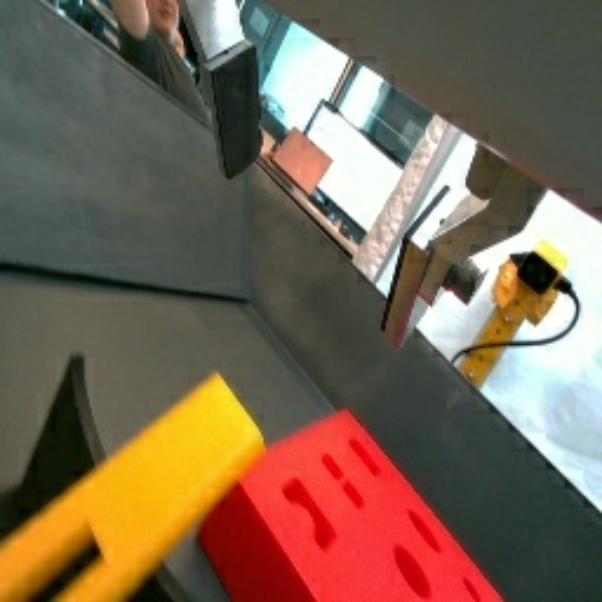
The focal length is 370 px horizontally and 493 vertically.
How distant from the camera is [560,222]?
0.564 meters

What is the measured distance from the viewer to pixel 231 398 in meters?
0.189

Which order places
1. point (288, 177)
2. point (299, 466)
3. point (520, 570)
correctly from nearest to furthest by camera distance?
point (299, 466) < point (520, 570) < point (288, 177)

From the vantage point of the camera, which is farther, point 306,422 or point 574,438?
point 574,438

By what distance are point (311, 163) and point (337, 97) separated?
680 mm

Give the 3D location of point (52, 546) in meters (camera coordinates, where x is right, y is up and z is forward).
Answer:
(-0.092, -0.070, 0.138)

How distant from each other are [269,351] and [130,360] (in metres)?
0.241

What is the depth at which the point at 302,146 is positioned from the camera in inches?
91.86

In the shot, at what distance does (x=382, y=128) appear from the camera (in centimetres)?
403.5

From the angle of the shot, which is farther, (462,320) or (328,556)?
(462,320)

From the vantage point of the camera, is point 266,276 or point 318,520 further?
point 266,276

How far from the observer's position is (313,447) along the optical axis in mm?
329

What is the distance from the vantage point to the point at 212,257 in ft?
1.826

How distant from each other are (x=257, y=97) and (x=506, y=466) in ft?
1.606

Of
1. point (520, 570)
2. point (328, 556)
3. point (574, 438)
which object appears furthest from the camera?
point (574, 438)

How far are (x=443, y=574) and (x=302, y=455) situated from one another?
15.1cm

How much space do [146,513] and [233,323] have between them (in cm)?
38.9

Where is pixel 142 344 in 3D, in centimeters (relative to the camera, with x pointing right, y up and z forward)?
(-15.1, -3.2, 36.4)

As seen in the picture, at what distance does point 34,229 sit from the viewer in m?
0.329

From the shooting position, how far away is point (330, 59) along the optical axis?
4.215m

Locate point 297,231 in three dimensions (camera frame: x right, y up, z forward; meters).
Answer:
(0.006, 0.089, 0.626)

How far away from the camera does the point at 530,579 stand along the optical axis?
1.463ft

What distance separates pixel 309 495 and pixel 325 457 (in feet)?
0.200
